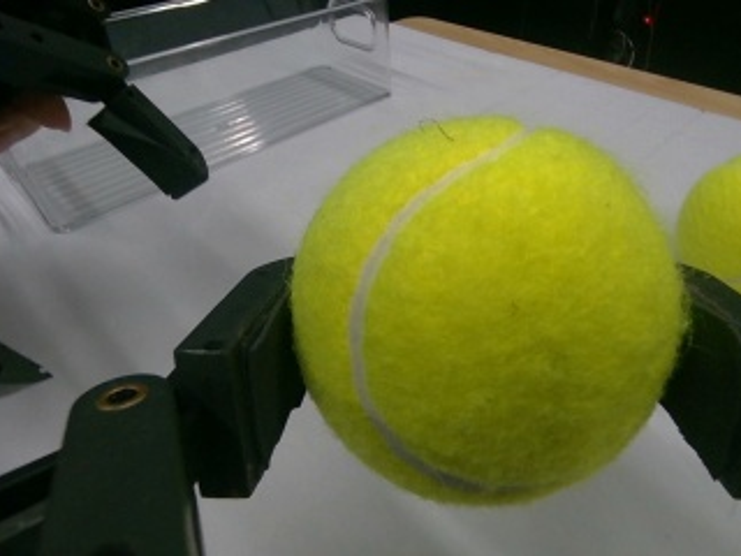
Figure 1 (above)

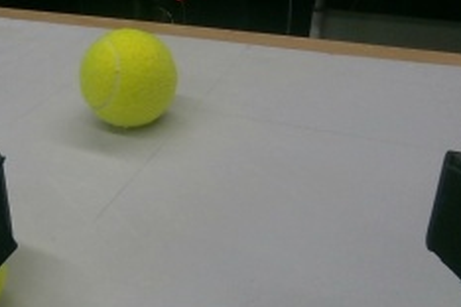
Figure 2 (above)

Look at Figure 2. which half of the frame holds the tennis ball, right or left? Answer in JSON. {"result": "left"}
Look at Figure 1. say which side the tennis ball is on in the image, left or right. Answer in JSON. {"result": "right"}
